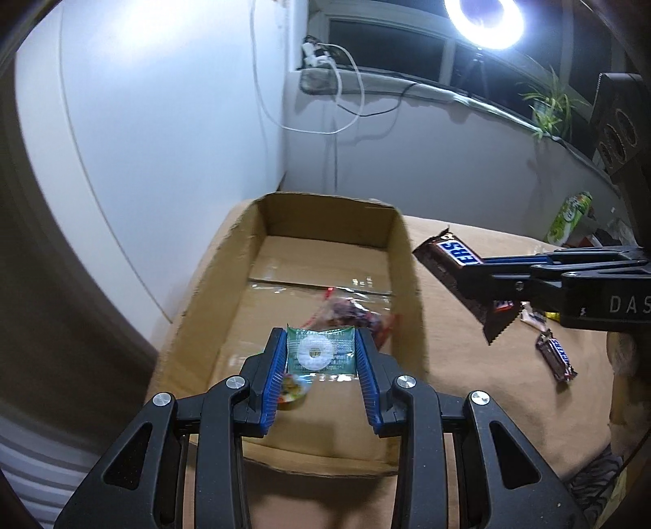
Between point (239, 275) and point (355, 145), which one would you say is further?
point (355, 145)

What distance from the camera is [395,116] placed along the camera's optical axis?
0.570 metres

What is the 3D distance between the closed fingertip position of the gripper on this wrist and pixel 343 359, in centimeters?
2.4

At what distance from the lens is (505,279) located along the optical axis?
0.090 meters

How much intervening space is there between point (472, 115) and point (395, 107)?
23.6 centimetres

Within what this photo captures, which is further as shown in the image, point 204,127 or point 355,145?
point 355,145

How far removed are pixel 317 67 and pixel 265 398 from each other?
75.6 centimetres

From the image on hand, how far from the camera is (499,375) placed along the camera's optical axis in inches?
7.45

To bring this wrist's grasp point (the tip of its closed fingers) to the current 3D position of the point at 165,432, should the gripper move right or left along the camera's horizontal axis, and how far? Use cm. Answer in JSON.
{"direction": "left", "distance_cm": 4.3}

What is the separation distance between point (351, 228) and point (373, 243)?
0.033 metres

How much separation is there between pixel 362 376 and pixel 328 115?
2.242 feet

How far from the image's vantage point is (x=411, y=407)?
63 mm

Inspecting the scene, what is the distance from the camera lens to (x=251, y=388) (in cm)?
7.4

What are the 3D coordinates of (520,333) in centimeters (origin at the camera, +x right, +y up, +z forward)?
(23.9, -7.5, 22.3)

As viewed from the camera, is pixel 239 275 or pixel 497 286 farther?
pixel 239 275

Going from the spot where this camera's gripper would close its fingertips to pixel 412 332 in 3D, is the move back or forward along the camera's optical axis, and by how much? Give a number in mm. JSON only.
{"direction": "forward", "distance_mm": 46}

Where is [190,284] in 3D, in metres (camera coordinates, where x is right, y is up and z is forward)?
(-0.152, -0.017, 0.265)

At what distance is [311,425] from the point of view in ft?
0.533

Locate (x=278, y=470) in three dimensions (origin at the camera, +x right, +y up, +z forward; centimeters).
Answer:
(-2.1, -10.3, 9.7)

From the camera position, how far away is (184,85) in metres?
0.178

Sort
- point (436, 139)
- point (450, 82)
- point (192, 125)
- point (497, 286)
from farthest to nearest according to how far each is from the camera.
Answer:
point (450, 82), point (436, 139), point (192, 125), point (497, 286)

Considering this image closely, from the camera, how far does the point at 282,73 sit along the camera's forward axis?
0.485m

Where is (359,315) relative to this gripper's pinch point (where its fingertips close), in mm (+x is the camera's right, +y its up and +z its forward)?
(31, -1, 65)

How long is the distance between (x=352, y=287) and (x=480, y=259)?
147mm

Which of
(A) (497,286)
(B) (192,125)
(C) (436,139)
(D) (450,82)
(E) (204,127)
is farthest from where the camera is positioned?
(D) (450,82)

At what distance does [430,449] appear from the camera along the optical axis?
46 millimetres

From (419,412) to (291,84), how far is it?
2.355 feet
